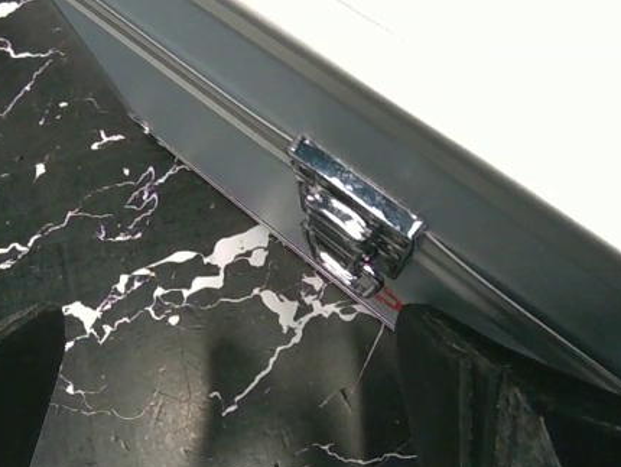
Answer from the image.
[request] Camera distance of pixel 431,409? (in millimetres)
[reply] ~124 millimetres
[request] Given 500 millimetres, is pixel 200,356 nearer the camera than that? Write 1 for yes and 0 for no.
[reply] 1
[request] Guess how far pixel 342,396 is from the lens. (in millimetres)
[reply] ~218 millimetres
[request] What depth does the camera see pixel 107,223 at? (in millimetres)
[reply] ~245 millimetres
